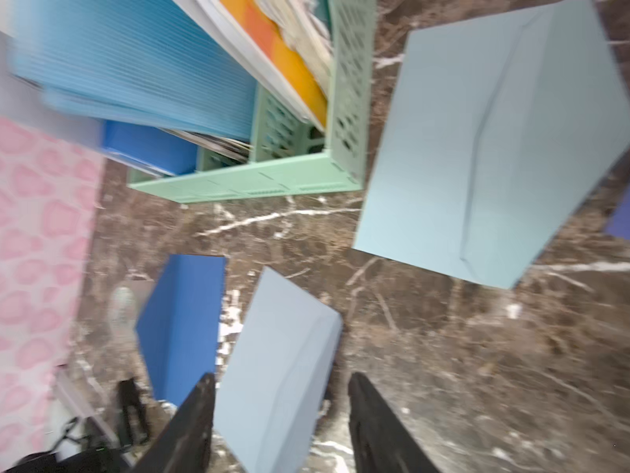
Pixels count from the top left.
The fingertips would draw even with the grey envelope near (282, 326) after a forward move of 180 mm.
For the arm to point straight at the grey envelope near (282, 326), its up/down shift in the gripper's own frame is 146 mm down.
